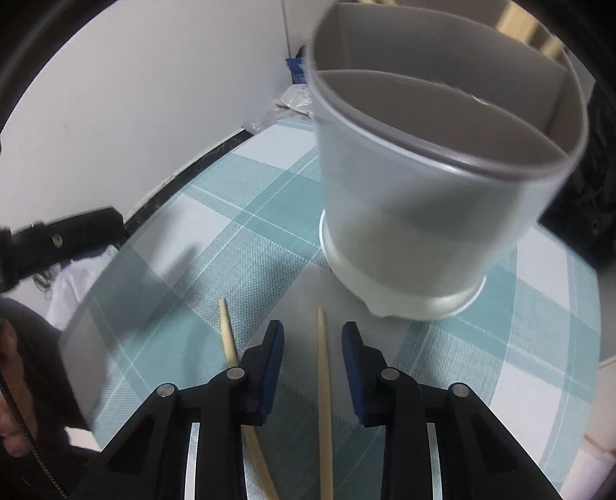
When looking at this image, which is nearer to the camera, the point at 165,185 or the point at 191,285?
the point at 191,285

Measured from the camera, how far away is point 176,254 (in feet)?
0.508

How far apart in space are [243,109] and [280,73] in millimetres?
283

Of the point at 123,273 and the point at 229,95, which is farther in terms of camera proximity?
the point at 229,95

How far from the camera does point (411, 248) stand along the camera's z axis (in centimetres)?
8.7

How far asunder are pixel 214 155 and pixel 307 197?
0.961 metres

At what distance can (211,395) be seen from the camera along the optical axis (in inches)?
2.55

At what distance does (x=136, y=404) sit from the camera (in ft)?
0.326

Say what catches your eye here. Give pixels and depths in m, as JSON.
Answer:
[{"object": "teal checked tablecloth", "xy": [239, 239], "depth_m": 0.159}, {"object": "grey divided utensil holder", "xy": [424, 192], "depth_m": 0.062}, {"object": "wooden chopstick", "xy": [322, 365], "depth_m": 0.114}]

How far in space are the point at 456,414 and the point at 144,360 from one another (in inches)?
6.51

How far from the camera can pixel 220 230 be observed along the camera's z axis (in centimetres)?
16.4

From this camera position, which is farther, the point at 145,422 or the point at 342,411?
the point at 342,411

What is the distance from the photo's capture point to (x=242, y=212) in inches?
6.80

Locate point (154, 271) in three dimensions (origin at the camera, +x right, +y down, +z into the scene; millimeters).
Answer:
(-118, 3, 148)

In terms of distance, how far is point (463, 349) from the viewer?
0.366 ft

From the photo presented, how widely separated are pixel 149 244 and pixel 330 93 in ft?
0.579

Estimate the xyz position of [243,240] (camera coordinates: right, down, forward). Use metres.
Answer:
(-0.048, -0.018, 0.158)

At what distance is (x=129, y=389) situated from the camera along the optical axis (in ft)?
0.342
